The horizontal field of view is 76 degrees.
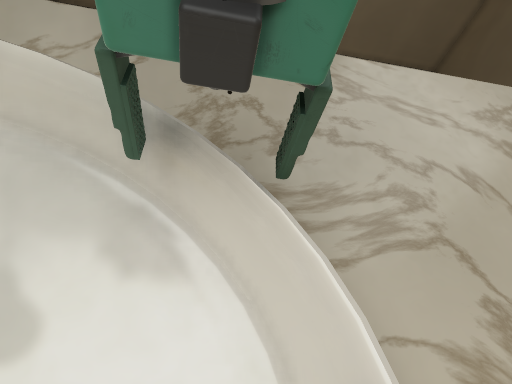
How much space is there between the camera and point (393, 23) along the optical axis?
1.984 meters

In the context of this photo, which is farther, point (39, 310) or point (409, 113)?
point (409, 113)

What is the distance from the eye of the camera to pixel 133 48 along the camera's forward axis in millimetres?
158

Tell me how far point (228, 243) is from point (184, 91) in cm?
23.2

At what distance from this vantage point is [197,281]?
27.4 centimetres

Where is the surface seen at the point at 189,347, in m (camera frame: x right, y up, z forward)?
(-0.050, -0.117, 0.247)

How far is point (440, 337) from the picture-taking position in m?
0.296

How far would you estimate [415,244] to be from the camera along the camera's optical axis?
34.7 centimetres

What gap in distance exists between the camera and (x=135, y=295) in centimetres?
26.0

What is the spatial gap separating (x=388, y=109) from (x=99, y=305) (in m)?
0.426

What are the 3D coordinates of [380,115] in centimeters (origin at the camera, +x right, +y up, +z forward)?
(17.2, 10.6, 45.5)

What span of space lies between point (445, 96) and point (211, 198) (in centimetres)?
43.5

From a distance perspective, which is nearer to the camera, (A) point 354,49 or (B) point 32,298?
(B) point 32,298

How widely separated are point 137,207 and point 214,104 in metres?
0.174

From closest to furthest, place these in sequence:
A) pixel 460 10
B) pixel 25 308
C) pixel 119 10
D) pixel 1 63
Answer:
pixel 119 10, pixel 25 308, pixel 1 63, pixel 460 10

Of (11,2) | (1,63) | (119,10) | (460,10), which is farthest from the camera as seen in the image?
(460,10)

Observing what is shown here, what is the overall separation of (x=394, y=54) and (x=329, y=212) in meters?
2.186

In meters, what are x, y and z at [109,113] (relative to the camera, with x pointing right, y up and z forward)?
(-0.126, 0.067, 0.282)

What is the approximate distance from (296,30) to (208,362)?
0.227 metres

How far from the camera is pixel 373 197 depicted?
14.64 inches

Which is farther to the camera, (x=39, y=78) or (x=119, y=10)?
(x=39, y=78)

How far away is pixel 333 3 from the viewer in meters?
0.137

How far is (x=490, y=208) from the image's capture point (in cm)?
39.4
